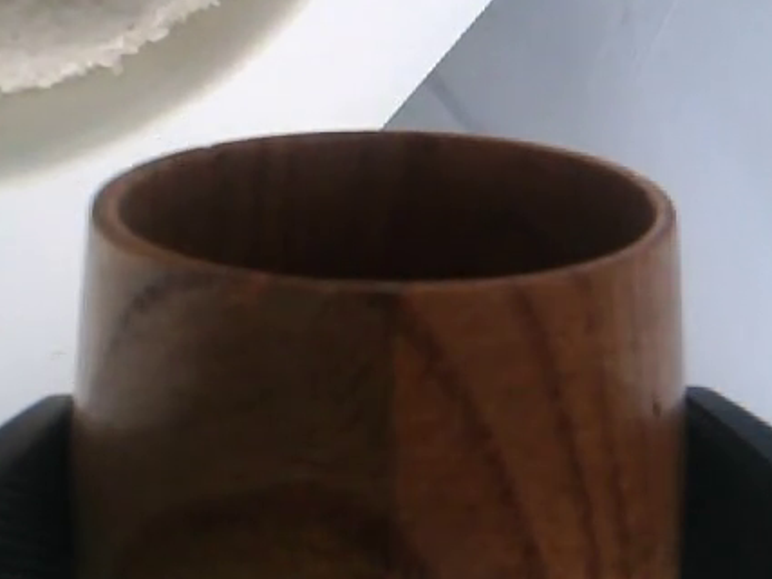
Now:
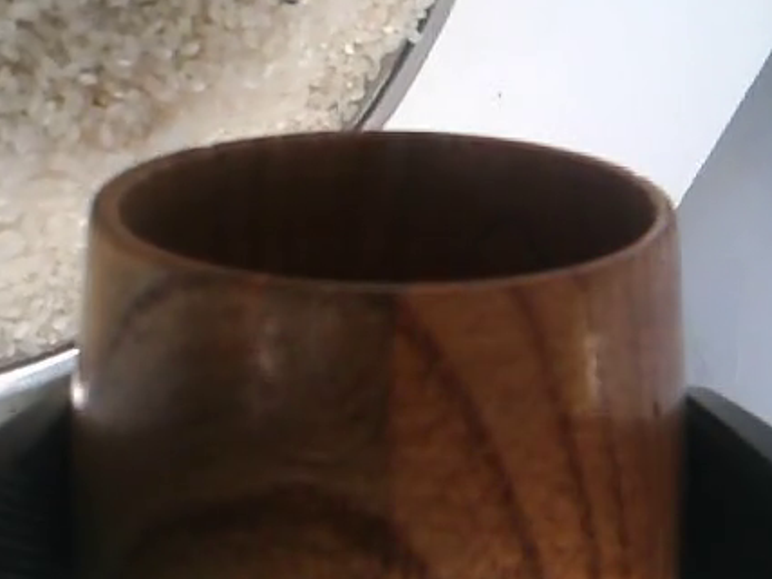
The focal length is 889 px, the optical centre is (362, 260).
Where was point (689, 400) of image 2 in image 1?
on the gripper
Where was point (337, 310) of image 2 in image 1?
moved
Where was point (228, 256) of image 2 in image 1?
moved
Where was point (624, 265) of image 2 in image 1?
on the gripper
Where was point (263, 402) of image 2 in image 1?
moved
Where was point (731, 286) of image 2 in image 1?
out of view
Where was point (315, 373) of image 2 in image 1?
moved
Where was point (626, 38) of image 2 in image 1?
out of view
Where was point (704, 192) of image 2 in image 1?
out of view
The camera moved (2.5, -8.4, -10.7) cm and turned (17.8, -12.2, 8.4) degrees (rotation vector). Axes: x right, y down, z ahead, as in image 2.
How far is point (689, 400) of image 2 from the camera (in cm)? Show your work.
Same point in image 1: it moves with the camera, so can't triangulate
Estimated depth ~ 10.6 cm
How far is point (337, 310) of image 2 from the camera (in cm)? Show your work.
Same point in image 1: it moved, so can't triangulate
Estimated depth ~ 7.6 cm
